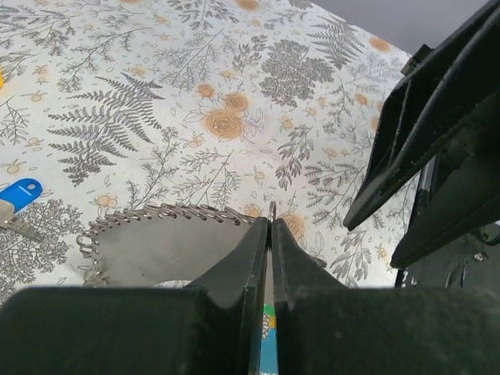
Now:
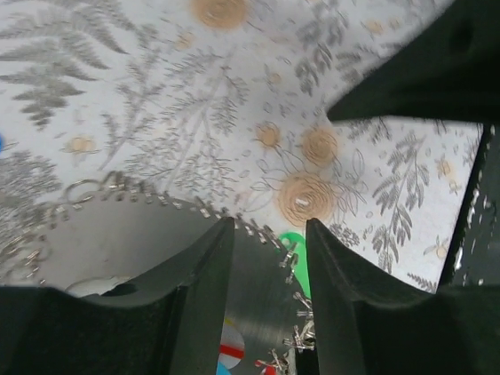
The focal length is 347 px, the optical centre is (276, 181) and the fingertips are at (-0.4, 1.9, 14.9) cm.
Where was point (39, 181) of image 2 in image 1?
[65, 224]
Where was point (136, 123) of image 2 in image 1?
[152, 191]
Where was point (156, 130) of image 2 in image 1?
[168, 198]
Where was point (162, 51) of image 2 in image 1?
[179, 146]
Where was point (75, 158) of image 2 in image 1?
[100, 210]
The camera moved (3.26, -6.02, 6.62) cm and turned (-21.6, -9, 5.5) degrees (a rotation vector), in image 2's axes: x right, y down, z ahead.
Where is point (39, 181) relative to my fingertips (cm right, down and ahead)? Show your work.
Match in image 1: (65, 224)
Lens distortion: small
With the camera's turn undone = (65, 224) rotated by (21.6, 9, -5.5) degrees = (130, 109)
Parallax in x = 130 - 39 = 91 px
Pixels from centre = 130 - 276 = -146 px
Depth = (focal length * move right - pixels from centre * move ahead) / parallax = (347 * 3.26 - (-146) * 6.62) / 91 = (1131.22 - (-966.52)) / 91 = 2097.74 / 91 = 23.1 cm
Right of the camera ~ -16.0 cm
Down from the camera ~ 0.0 cm
Offset = (right, down, depth) - fingertips = (-16.0, 0.0, 23.1) - (-0.4, 1.9, 14.9) = (-15.6, -1.9, 8.2) cm
Is that point where the fingertips would close? no
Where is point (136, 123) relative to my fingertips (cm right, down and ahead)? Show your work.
Match in image 1: (152, 191)
Lens distortion: small
With the camera's turn undone = (152, 191) rotated by (21.6, 9, -5.5) degrees = (201, 67)
Parallax in x = 201 - 136 = 65 px
Pixels from centre = 201 - 276 = -75 px
Depth = (focal length * move right - pixels from centre * move ahead) / parallax = (347 * 3.26 - (-75) * 6.62) / 65 = (1131.22 - (-496.5)) / 65 = 1627.72 / 65 = 25.0 cm
Right of the camera = (x - centre x) * depth / focal length = (136 - 276) * 25.0 / 347 = -10.1 cm
Down from the camera = (y - centre y) * depth / focal length = (123 - 181) * 25.0 / 347 = -4.2 cm
Offset = (right, down, depth) - fingertips = (-10.1, -4.2, 25.0) - (-0.4, 1.9, 14.9) = (-9.7, -6.1, 10.1) cm
Is that point where the fingertips would close? no
